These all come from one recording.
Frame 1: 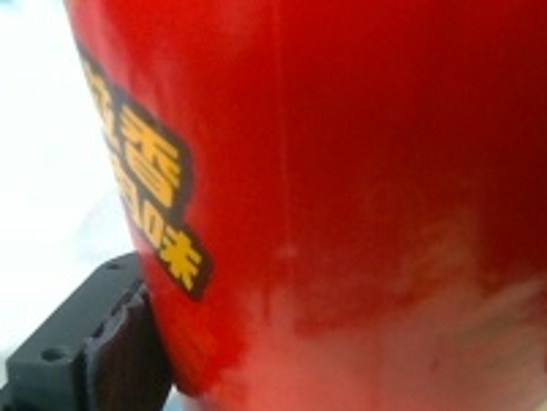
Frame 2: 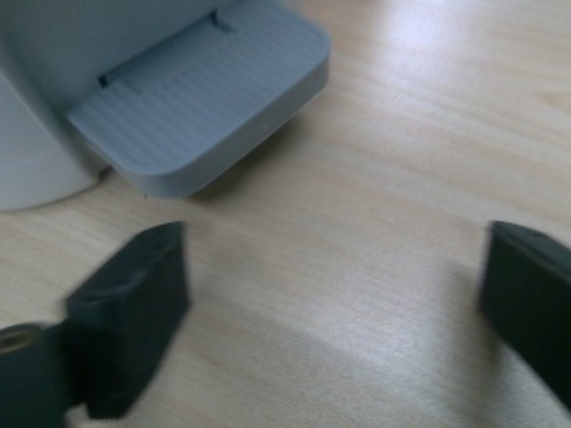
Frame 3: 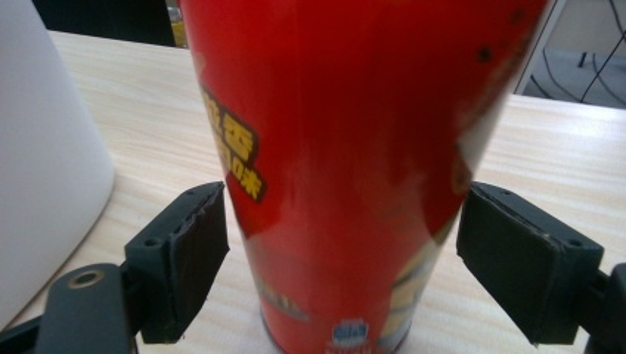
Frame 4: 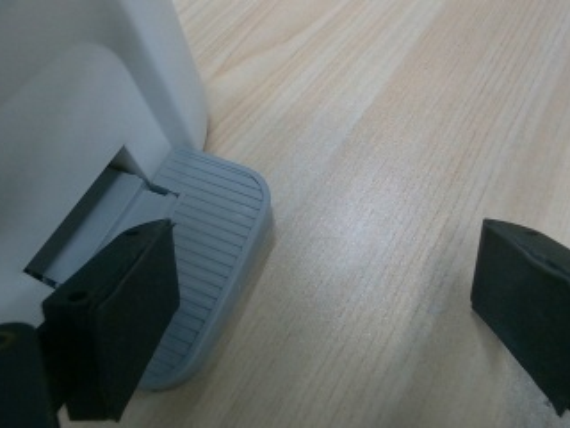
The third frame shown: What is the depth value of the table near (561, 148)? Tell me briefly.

9.0 inches or so.

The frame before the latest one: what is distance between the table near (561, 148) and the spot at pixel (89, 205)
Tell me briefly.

Close to 12.1 inches.

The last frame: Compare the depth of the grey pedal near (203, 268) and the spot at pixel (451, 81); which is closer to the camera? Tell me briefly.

The grey pedal near (203, 268) is in front.

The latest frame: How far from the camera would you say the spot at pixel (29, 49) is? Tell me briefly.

3.1 inches.

